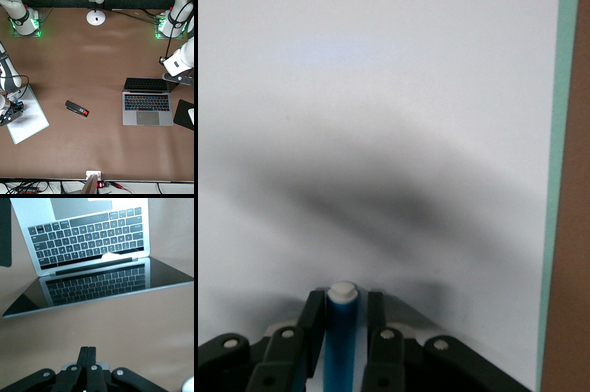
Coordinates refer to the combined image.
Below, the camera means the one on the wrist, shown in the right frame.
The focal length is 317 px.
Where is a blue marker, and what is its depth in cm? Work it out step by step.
Pixel: (339, 326)
Opposite edges: (325, 336), (356, 337)
Apparent span = √((356 - 325)² + (337 - 336)²) = 31 px
Physical span ≈ 1.5 cm
Depth = focal length · physical span / apparent span = 317 · 1.5 / 31 = 15.3 cm
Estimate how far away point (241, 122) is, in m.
0.154
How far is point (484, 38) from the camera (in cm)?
14.2
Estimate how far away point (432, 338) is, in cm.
11.5
